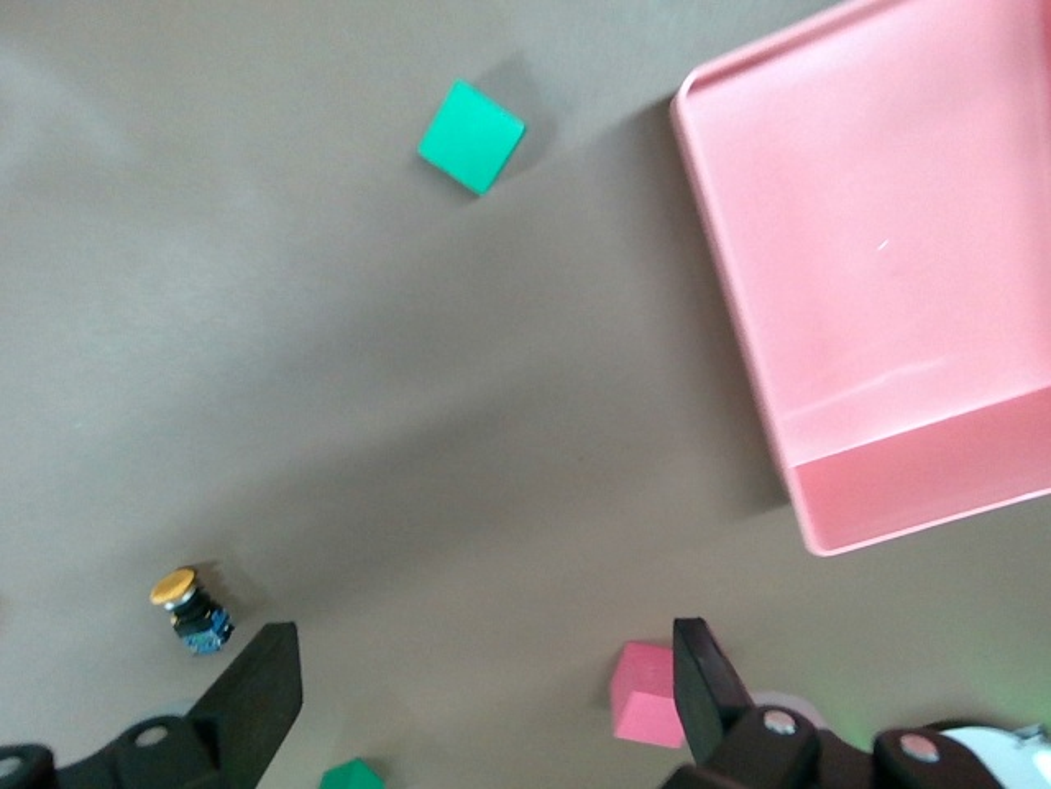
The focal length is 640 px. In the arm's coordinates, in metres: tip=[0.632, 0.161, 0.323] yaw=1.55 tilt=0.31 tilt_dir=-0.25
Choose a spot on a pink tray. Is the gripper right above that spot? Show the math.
Pink tray: at (866, 148)
Where the gripper would land: (541, 297)
Gap right in the picture: about 0.214 m
Gap up in the picture: about 0.101 m
Picture right, in the arm's axes = (cos(yaw), sin(yaw)) = (cos(1.55), sin(1.55)) = (0.021, 1.000)
Picture up, in the arm's axes = (-sin(yaw), cos(yaw)) = (-1.000, 0.021)
Move = gap right * picture right + gap up * picture up = 0.214 * (0.021, 1.000) + 0.101 * (-1.000, 0.021) = (-0.097, 0.216) m
Target = tip + move = (0.632, 0.161) + (-0.097, 0.216) = (0.535, 0.377) m
Distance to move = sqrt((-0.097)^2 + 0.216^2) = 0.237 m
Lined up (within 0.02 m)? 0.237 >= 0.02, so no
